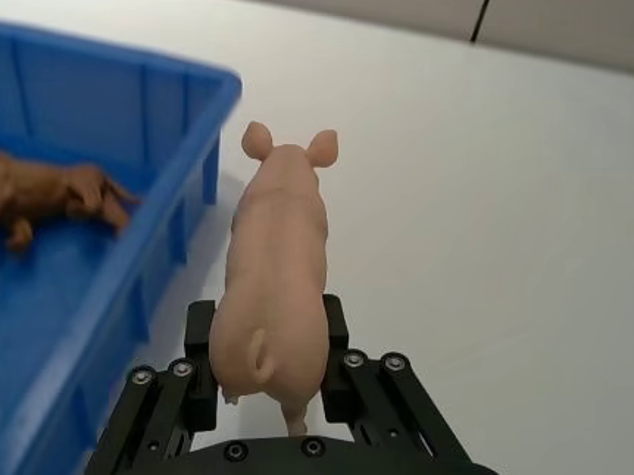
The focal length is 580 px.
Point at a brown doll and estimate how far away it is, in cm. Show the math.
Location: (9, 191)
Edges: (25, 248), (39, 162)
Size in pixels = √((39 − 25)² + (248 − 162)²) = 87 px
Actual size ≈ 4.3 cm
Depth = focal length × actual size / size in pixels = 580 × 4.3 / 87 = 28.7 cm
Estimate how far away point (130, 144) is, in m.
0.331
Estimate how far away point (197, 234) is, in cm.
30.8
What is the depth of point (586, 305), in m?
0.296
